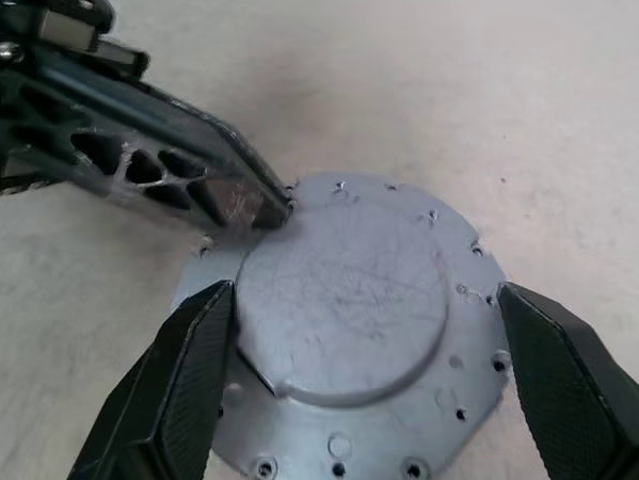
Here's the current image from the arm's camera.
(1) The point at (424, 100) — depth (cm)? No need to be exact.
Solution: 21 centimeters
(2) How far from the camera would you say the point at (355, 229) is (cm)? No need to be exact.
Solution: 11 centimeters
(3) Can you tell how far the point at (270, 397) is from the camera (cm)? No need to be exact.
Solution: 9 centimeters
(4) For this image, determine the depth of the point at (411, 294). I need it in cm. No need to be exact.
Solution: 10 centimeters
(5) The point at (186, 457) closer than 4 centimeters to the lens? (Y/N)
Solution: N
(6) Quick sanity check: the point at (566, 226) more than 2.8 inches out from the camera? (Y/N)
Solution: Y
